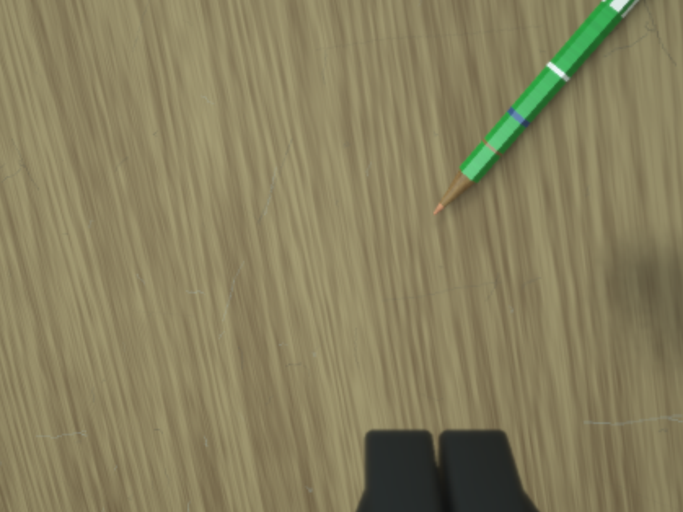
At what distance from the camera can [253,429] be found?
279 mm

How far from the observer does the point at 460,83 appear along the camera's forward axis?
0.220 metres

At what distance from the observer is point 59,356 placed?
1.008ft

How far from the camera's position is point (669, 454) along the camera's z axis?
8.77 inches

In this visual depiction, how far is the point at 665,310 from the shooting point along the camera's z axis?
21.3 cm

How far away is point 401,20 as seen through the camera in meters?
0.222

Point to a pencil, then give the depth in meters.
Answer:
(590, 33), 0.196 meters

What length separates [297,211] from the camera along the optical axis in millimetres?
250
